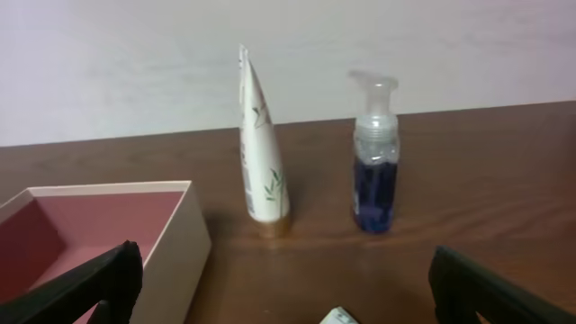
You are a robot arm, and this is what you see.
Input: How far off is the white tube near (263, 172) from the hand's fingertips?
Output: about 204 millimetres
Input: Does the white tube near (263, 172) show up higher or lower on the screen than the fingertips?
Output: higher
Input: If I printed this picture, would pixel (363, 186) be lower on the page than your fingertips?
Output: no
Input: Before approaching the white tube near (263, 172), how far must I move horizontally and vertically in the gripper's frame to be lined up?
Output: 24 millimetres to the left, 63 millimetres down
